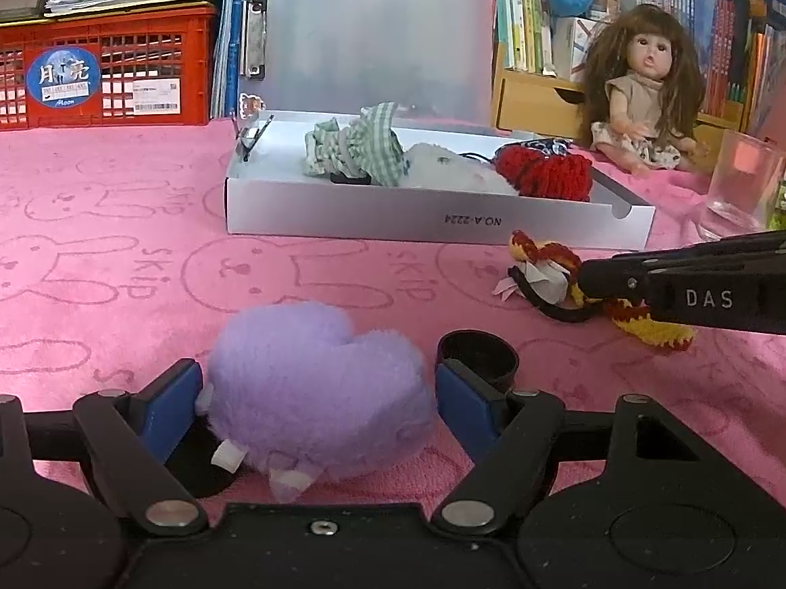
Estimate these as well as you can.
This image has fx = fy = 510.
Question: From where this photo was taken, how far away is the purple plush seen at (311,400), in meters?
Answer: About 0.126 meters.

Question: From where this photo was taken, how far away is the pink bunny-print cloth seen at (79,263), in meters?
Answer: About 0.254 meters.

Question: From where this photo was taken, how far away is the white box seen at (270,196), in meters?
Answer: About 0.289 meters.

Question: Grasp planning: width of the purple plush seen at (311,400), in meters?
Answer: About 0.061 meters.

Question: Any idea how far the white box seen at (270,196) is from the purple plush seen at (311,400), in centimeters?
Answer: About 17.9 centimeters.

